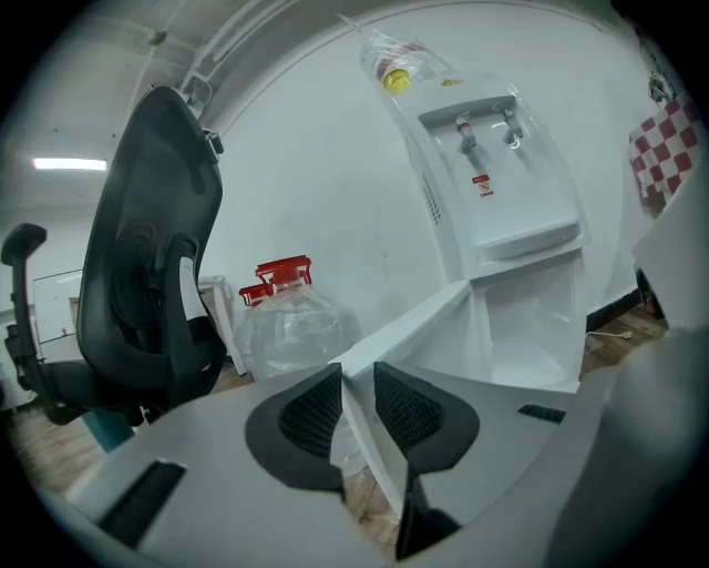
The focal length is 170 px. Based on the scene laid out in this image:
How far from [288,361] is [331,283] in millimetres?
485

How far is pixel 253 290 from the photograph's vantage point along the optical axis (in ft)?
1.57

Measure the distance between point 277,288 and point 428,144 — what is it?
41.2cm

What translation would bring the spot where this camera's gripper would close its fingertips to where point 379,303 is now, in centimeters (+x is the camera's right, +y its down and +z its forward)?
(8.6, 2.6, 54.2)

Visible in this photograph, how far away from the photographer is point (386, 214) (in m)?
0.59

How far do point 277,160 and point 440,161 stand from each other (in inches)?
36.38

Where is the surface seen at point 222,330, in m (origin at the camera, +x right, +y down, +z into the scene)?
(-0.962, 0.338, 0.996)

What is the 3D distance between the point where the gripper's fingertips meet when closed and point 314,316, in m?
0.19

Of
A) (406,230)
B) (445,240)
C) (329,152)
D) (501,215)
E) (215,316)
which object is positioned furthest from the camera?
(215,316)

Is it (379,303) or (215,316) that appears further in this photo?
(215,316)

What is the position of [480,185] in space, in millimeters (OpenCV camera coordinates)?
(241, -189, 253)

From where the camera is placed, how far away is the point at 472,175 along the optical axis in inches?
10.04

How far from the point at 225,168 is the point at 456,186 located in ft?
5.48

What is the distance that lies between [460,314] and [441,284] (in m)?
0.35

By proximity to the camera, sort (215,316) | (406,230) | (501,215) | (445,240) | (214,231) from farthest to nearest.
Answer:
(214,231) → (215,316) → (406,230) → (445,240) → (501,215)

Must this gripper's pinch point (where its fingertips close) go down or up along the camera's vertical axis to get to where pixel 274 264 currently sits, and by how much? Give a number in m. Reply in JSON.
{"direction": "up", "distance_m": 0.087}

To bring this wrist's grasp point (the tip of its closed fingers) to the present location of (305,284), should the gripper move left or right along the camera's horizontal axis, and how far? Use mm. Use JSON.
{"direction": "left", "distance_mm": 112}

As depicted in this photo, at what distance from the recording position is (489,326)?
0.942 ft

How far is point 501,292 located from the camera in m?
0.28

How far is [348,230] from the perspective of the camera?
0.66m

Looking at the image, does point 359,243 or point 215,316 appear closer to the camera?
point 359,243

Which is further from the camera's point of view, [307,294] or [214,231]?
[214,231]

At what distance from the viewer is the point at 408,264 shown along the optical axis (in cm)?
58.8

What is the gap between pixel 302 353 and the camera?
0.27 m

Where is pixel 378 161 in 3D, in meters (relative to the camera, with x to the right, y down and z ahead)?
(0.089, -0.481, 0.572)

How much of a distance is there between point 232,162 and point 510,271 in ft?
5.70

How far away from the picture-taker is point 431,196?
12.90 inches
